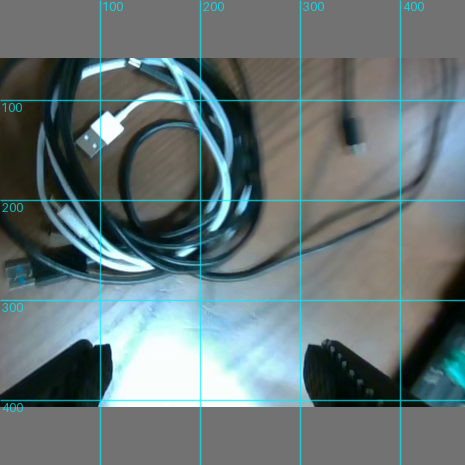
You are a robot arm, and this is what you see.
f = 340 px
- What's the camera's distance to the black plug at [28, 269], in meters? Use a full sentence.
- From where the picture was taken, the black plug at [28, 269] is about 0.188 meters away.
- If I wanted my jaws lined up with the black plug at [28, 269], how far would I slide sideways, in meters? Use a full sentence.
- Compared with the fingertips, the black plug at [28, 269] sits off to the side by 0.099 meters left.
